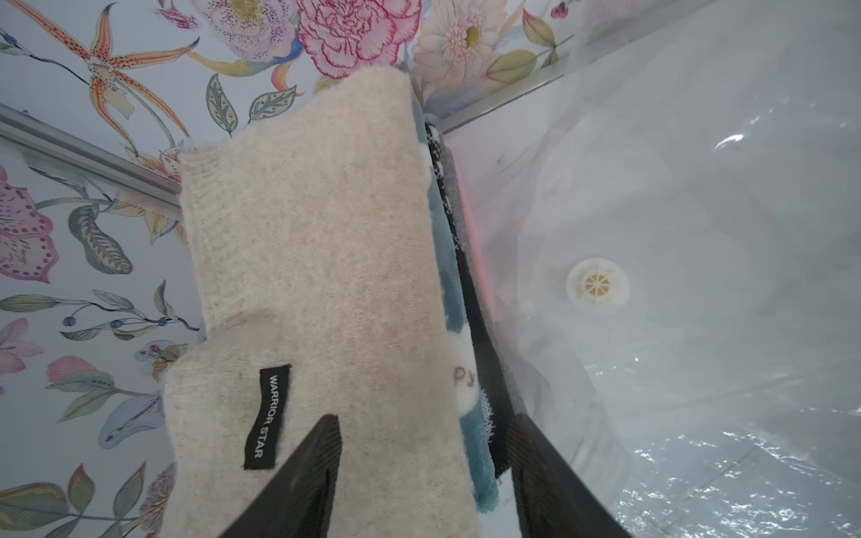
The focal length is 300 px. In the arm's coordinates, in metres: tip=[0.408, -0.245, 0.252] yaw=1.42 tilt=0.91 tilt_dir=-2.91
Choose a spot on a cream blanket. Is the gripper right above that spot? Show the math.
Cream blanket: pixel (317, 256)
Going straight down, the gripper lands at: (534, 398)
Offset right in the picture ≈ -0.105 m
Offset up in the picture ≈ 0.090 m
Picture right, in the arm's axes = (cos(yaw), sin(yaw)) = (cos(1.42), sin(1.42)) = (0.150, 0.989)
Picture up, in the arm's axes = (-sin(yaw), cos(yaw)) = (-0.989, 0.150)
Move = offset right * picture right + offset up * picture up = -0.105 * (0.150, 0.989) + 0.090 * (-0.989, 0.150) = (-0.105, -0.090) m
New position = tip + move = (0.408, -0.245) + (-0.105, -0.090) = (0.303, -0.335) m
Length of the move = sqrt((-0.105)^2 + (-0.090)^2) = 0.138 m
Lined up (within 0.02 m)? 0.138 >= 0.02, so no
